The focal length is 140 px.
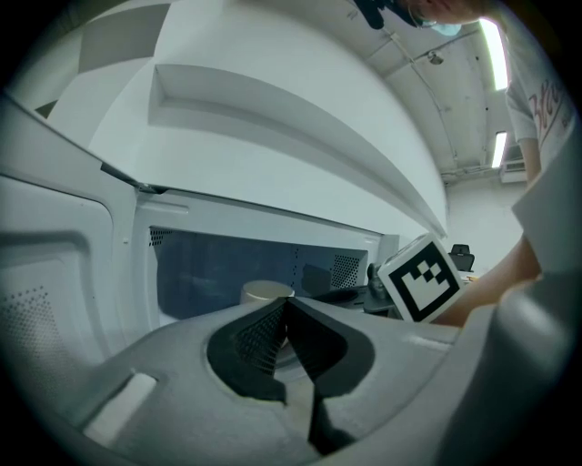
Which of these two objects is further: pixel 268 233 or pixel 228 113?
pixel 228 113

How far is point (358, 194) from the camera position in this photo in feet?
2.401

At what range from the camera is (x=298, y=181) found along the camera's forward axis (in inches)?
21.84

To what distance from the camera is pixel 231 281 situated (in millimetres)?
366

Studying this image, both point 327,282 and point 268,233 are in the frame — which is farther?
point 327,282

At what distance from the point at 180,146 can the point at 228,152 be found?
0.573ft

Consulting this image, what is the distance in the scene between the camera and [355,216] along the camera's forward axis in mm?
711

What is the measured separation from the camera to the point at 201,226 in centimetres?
10.7

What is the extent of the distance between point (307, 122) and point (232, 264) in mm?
627

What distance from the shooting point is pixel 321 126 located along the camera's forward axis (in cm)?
51.3

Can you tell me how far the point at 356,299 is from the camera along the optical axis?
144 mm

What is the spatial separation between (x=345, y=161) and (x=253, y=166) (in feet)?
1.689

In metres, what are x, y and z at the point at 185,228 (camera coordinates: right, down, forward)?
(-0.089, -0.001, 0.101)

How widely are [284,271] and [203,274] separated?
0.791 feet

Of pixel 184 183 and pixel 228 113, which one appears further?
pixel 228 113

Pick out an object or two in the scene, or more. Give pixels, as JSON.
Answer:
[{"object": "cup", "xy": [265, 292]}]

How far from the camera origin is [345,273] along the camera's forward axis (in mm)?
245

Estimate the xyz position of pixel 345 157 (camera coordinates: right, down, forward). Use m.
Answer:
(0.314, -0.412, 0.689)
